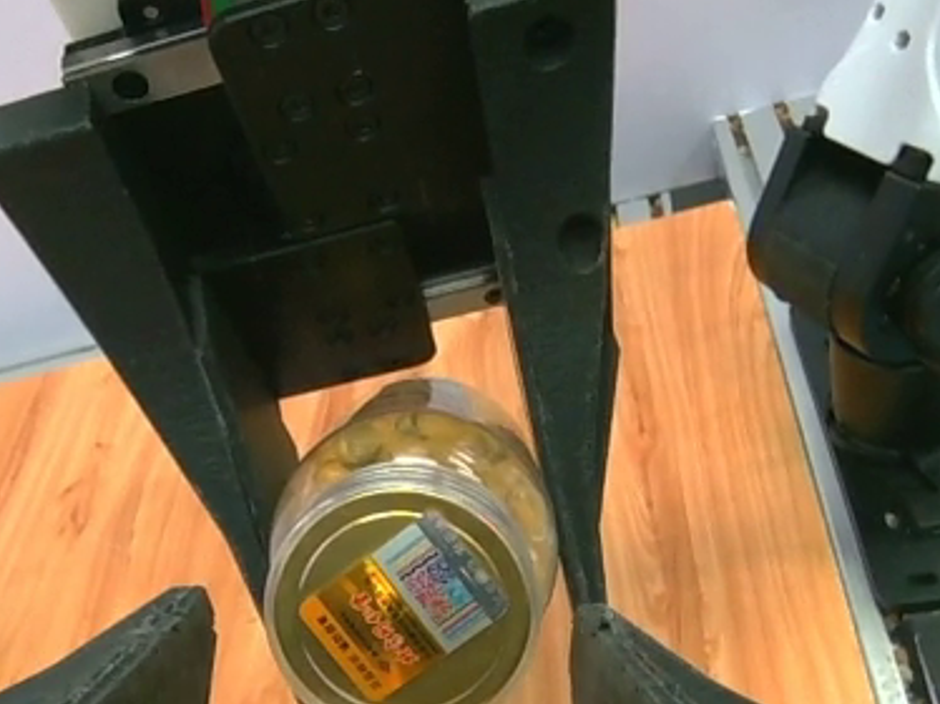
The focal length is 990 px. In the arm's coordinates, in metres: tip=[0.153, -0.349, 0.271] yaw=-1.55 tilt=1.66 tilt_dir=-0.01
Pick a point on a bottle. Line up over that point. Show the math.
Bottle: at (415, 534)
Going straight down, the gripper lands at: (372, 613)
Gap right in the image: about 0.013 m
Gap up in the image: about 0.000 m
Image right, in the arm's axes = (cos(yaw), sin(yaw)) = (cos(-1.55), sin(-1.55)) = (0.021, -1.000)
Image up, in the arm's axes = (-sin(yaw), cos(yaw)) = (1.000, 0.021)
Move = gap right * image right + gap up * image up = 0.013 * (0.021, -1.000) + 0.000 * (1.000, 0.021) = (0.000, -0.013) m
New position = tip + move = (0.153, -0.349) + (0.000, -0.013) = (0.153, -0.362) m
Distance to move = sqrt(0.000^2 + (-0.013)^2) = 0.013 m
Lined up to begin with (within 0.02 m)? 0.013 < 0.02, so yes
